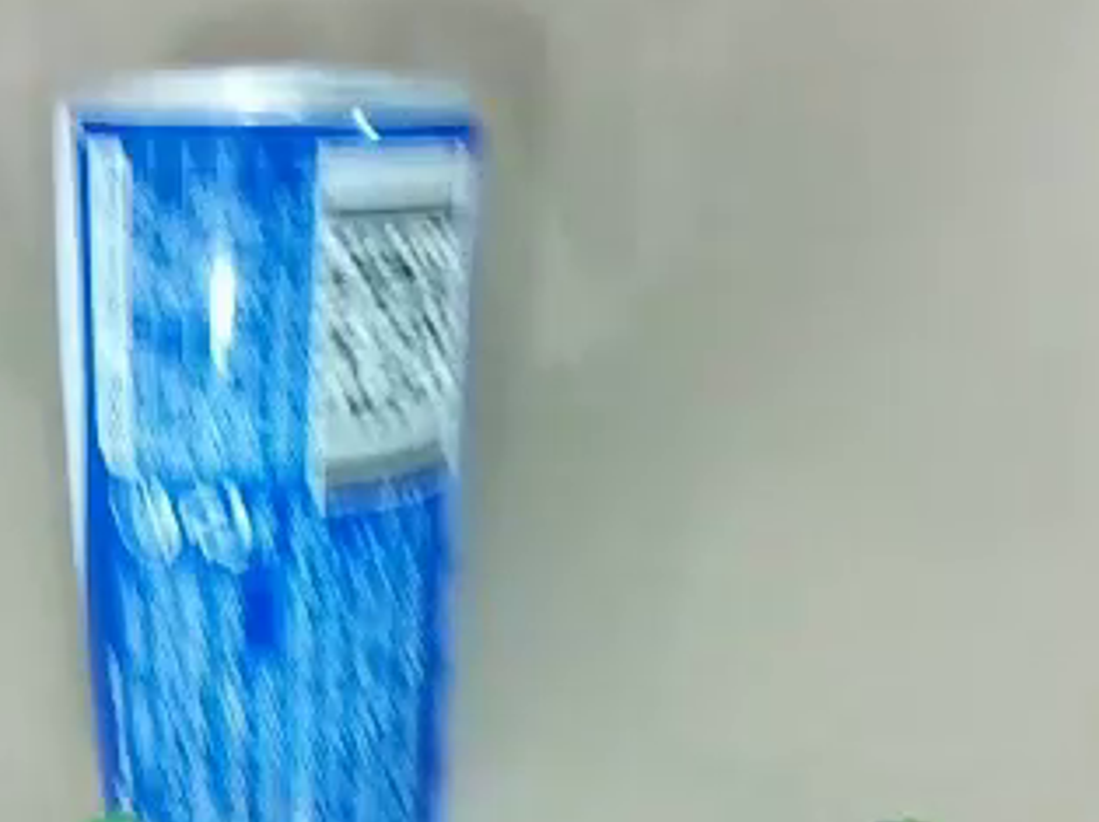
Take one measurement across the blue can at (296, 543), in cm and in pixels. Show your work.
True size ~ 5.3 cm
Edges: (75, 543), (460, 543)
Size in the image = 460 - 75 = 385 px
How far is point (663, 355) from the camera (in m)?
0.206
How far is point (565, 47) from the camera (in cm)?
18.3
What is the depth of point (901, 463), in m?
0.224
